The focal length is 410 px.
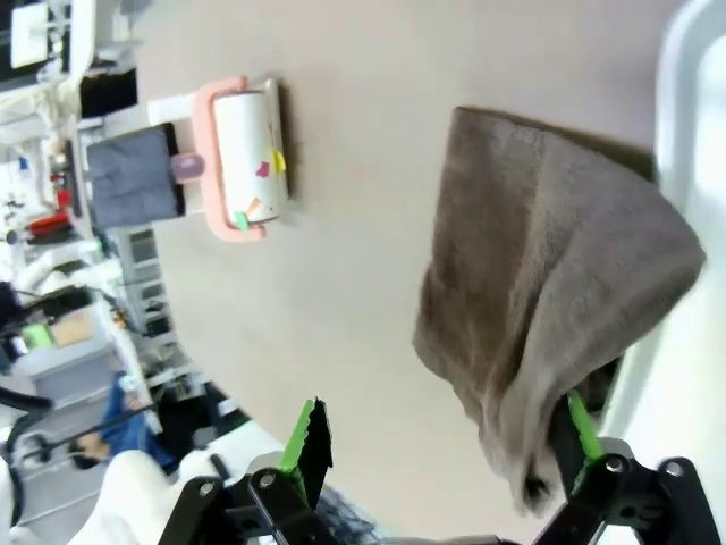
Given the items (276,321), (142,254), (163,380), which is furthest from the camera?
(163,380)

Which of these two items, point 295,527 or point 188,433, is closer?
point 295,527

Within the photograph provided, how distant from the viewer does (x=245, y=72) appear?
35.0cm

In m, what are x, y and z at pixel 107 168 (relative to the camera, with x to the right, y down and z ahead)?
(-0.202, -0.094, 0.285)

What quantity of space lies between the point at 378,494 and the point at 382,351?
184 mm

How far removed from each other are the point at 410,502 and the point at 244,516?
32.6 centimetres

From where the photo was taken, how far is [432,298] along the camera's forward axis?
24.7 cm

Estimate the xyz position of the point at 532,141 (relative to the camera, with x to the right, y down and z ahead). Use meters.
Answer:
(0.082, -0.067, 0.174)

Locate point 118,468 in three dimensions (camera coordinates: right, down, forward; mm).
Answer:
(-467, 361, 664)

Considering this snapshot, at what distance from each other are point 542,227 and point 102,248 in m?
2.495

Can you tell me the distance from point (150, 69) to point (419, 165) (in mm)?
538

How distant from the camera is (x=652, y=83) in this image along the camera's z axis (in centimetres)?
13.3

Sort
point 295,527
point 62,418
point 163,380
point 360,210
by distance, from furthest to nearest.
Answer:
point 62,418, point 163,380, point 360,210, point 295,527

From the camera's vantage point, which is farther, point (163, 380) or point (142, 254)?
point (163, 380)

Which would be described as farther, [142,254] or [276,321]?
[142,254]

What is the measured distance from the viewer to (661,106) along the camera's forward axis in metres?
0.117

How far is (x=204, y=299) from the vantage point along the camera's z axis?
59.3cm

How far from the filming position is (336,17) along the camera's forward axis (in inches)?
9.93

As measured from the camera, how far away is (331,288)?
350mm

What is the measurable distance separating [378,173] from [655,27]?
0.642 feet

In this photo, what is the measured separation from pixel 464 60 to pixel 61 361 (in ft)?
19.090

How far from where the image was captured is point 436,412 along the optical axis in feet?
0.986

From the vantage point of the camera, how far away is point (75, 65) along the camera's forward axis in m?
1.201
